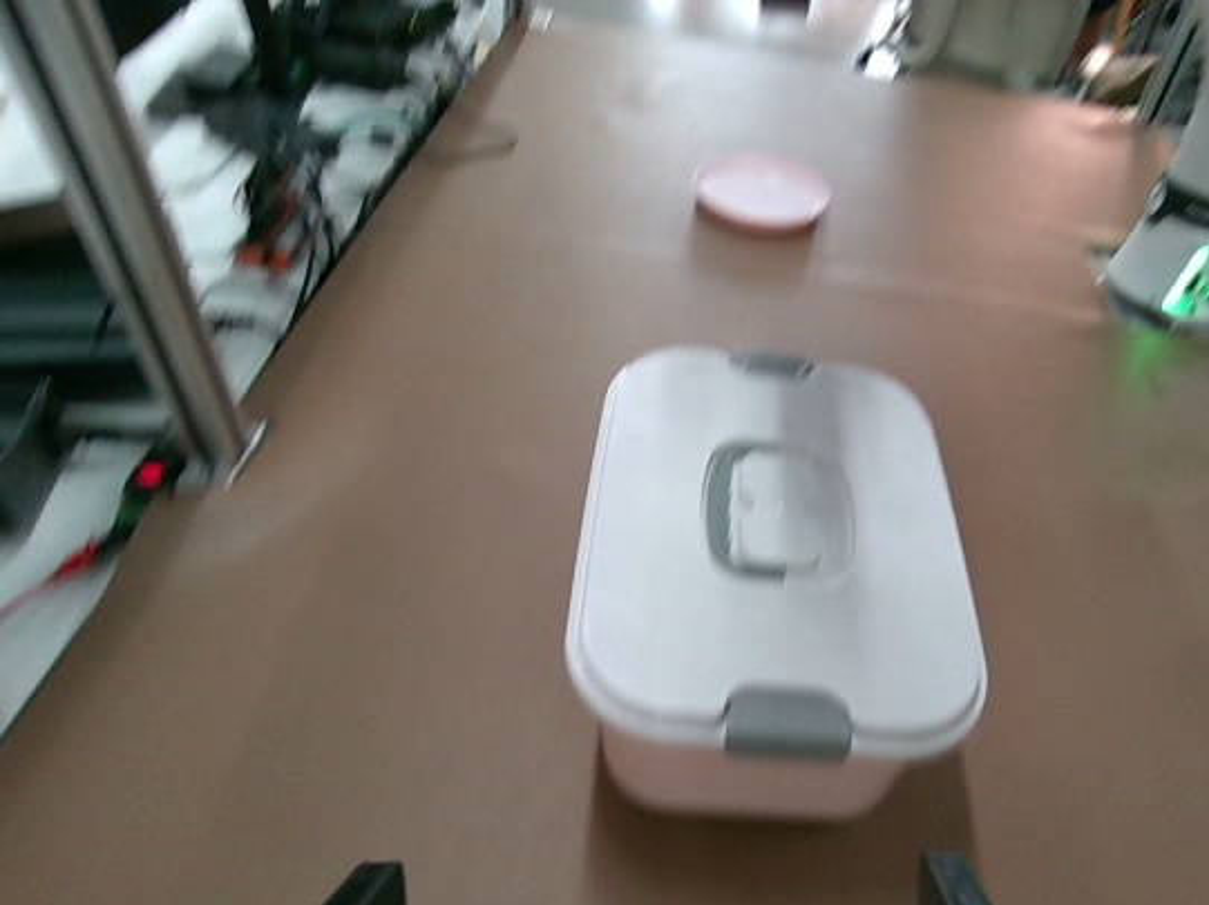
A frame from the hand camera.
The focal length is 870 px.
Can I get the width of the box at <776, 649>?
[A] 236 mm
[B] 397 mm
[A] 236 mm

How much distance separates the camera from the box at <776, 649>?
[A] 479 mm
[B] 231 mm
[A] 479 mm

